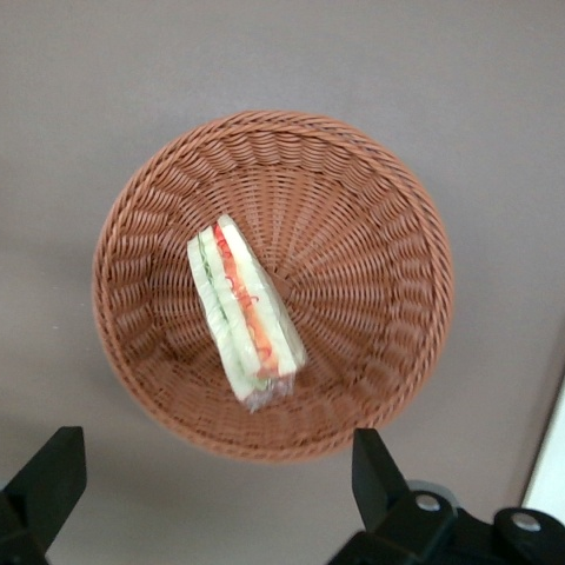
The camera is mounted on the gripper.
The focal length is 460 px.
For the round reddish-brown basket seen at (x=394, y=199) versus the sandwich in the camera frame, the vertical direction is up.
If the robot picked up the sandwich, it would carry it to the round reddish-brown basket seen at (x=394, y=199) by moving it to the right in the frame.
